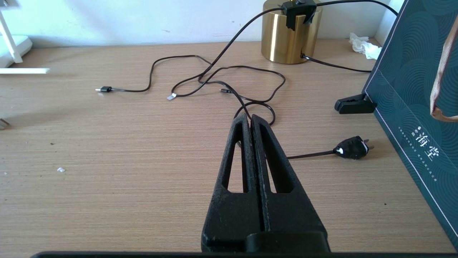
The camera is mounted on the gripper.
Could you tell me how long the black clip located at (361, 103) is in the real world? about 6.9 cm
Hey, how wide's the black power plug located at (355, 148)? about 3.2 cm
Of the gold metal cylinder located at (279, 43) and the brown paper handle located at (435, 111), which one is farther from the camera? the gold metal cylinder
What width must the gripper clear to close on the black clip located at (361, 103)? about 3.1 cm
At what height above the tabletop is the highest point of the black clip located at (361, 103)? about 2.0 cm
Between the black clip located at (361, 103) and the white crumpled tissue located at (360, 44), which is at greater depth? the white crumpled tissue
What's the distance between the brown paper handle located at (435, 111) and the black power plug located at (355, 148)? about 10.2 cm
